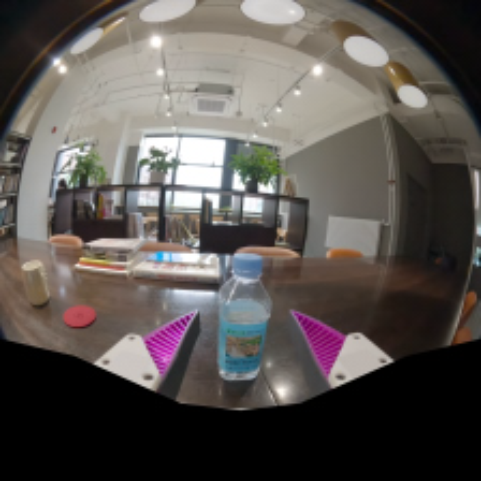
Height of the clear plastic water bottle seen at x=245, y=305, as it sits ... 17 centimetres
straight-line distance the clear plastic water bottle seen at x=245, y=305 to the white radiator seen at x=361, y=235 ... 347 centimetres
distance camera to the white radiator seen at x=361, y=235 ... 289 centimetres
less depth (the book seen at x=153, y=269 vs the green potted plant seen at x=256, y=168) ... The book
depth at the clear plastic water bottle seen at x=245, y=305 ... 19 centimetres
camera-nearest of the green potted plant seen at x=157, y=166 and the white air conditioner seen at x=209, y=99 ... The green potted plant
